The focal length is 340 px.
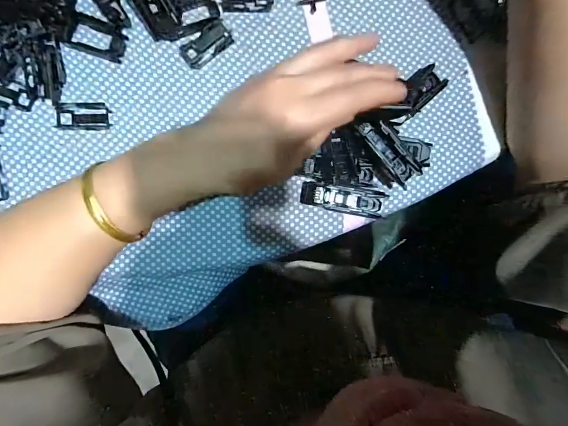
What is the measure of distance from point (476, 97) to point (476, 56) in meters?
0.033

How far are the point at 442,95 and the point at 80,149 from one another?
11.52 inches

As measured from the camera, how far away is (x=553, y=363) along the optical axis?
188 millimetres

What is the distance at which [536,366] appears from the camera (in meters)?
0.194

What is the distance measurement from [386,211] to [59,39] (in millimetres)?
284

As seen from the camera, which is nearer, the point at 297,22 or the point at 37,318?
the point at 37,318

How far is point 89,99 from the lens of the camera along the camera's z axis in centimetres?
26.2

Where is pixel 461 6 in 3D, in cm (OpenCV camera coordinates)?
(14.7, -17.1, 28.1)

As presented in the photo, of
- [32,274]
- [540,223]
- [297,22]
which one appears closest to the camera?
[32,274]

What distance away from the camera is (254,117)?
7.55 inches

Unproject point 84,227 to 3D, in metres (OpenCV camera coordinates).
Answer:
(-0.128, 0.009, 0.218)

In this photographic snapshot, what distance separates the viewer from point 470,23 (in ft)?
0.919

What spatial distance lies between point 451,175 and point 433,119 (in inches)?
1.95

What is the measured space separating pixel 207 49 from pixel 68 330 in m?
0.230

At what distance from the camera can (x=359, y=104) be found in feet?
0.624

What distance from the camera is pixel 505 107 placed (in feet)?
0.916

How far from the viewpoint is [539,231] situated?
0.245 meters

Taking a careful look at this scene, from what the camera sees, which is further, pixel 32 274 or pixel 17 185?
pixel 17 185

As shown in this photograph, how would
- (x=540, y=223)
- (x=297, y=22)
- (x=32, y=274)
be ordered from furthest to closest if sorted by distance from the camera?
1. (x=297, y=22)
2. (x=540, y=223)
3. (x=32, y=274)

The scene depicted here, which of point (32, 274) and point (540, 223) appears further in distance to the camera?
point (540, 223)

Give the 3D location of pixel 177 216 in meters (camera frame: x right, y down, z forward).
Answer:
(-0.085, 0.002, 0.270)

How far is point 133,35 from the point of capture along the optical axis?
262 mm

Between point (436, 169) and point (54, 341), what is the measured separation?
31.0 centimetres
